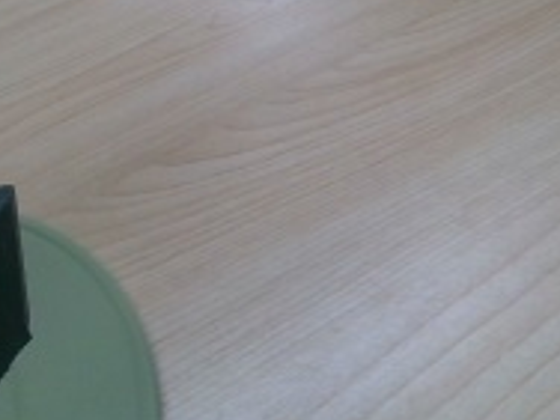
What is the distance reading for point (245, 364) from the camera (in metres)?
0.198

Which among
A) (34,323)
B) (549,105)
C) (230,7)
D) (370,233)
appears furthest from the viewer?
(230,7)

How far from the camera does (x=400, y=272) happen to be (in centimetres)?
21.6

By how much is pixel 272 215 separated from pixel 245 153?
2.9 cm

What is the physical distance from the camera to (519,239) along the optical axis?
0.732ft

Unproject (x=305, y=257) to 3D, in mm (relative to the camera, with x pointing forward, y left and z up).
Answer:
(217, -8, -16)

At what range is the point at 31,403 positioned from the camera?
0.603 ft

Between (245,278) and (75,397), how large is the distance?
63 millimetres

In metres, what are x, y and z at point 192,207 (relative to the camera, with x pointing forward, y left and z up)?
(0.227, 0.031, 0.001)

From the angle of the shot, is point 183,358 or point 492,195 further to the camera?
point 492,195

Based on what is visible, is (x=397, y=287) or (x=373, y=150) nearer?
(x=397, y=287)

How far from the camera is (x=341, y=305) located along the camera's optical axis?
0.209 m

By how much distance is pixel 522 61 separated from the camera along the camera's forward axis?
267 mm

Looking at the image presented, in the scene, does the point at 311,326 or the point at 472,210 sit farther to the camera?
the point at 472,210

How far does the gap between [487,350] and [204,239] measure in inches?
3.79

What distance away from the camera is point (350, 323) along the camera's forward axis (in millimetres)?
206

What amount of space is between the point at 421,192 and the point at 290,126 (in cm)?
5.5

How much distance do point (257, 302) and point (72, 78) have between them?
123mm

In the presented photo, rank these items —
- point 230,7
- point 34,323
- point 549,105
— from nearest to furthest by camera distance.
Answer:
point 34,323, point 549,105, point 230,7

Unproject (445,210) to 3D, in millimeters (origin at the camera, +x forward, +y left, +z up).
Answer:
(228, -57, 0)

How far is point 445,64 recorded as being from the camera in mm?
266

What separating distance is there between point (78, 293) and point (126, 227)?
1.18 inches

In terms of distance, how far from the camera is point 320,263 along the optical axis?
0.217m
